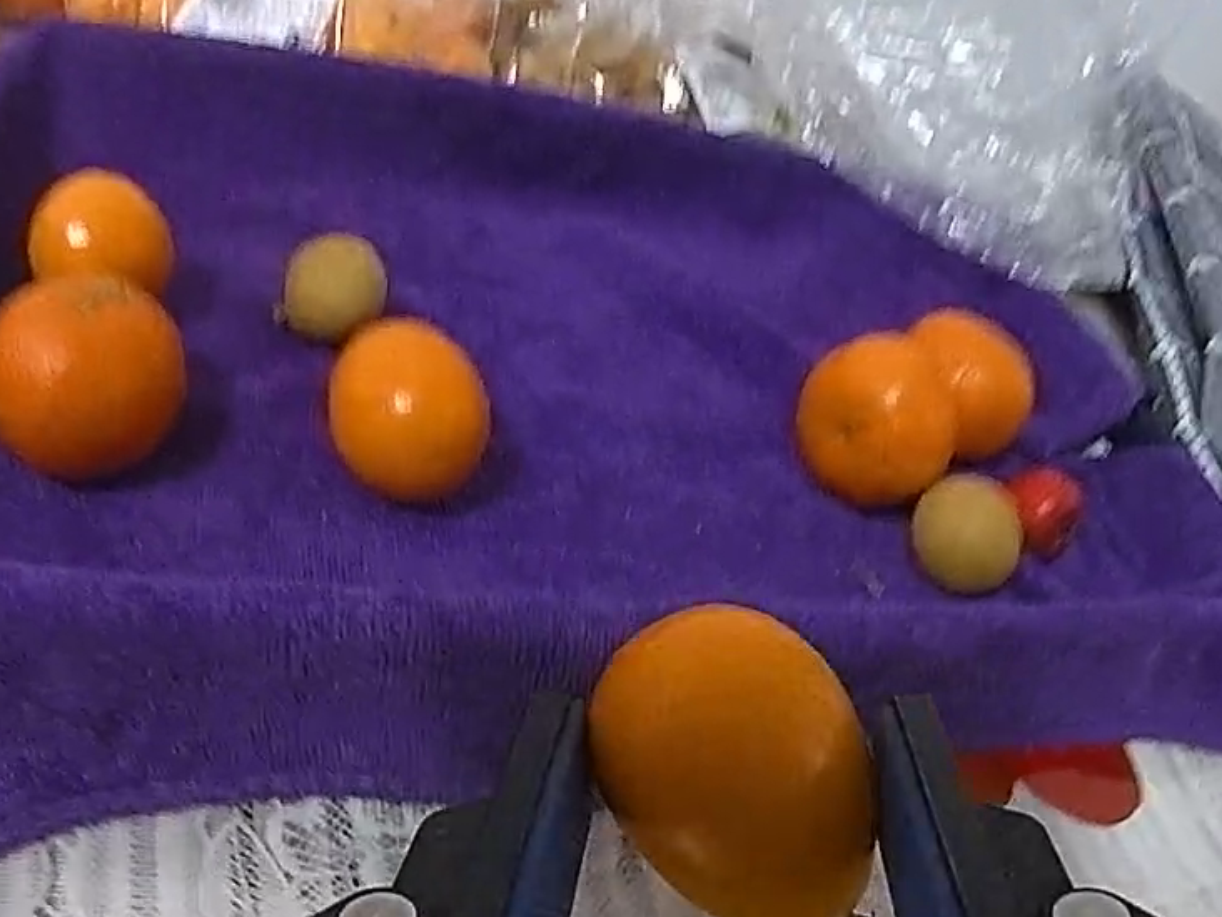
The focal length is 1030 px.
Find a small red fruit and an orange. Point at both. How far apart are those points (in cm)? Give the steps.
Small red fruit: at (1047, 496), depth ≈ 25.8 cm
Orange: at (732, 760), depth ≈ 10.7 cm
Difference in the image plane ≈ 8.5 cm
Depth difference = 25.8 − 10.7 = 15.1 cm
Distance = √(difference in the image plane² + depth difference²) = √(8.5² + 15.1²) = 17.3 cm
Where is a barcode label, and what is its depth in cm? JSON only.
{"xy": [259, 7], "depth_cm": 30.8}
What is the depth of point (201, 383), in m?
0.20
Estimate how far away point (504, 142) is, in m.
0.30
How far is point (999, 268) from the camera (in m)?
0.34
